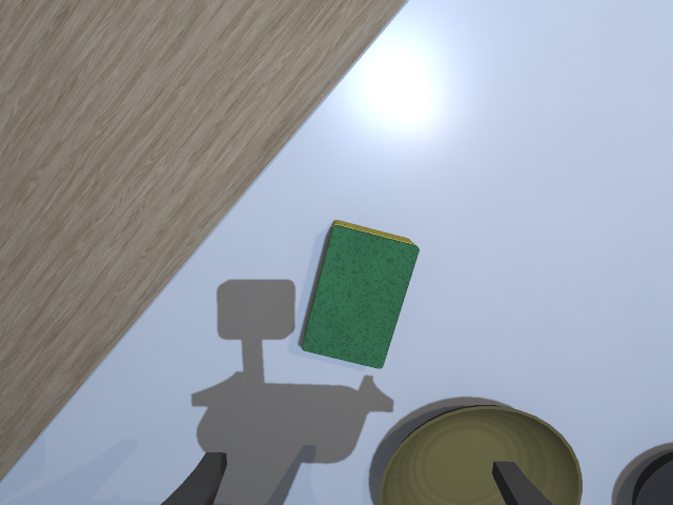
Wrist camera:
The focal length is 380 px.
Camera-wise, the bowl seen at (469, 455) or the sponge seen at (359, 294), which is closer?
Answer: the sponge
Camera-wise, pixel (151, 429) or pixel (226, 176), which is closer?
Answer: pixel (151, 429)
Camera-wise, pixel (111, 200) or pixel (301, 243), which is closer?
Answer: pixel (301, 243)
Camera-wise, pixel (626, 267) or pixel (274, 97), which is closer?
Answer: pixel (626, 267)
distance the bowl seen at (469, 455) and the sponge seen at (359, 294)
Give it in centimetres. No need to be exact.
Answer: about 21 cm
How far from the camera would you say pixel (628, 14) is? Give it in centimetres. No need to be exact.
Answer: about 30 cm
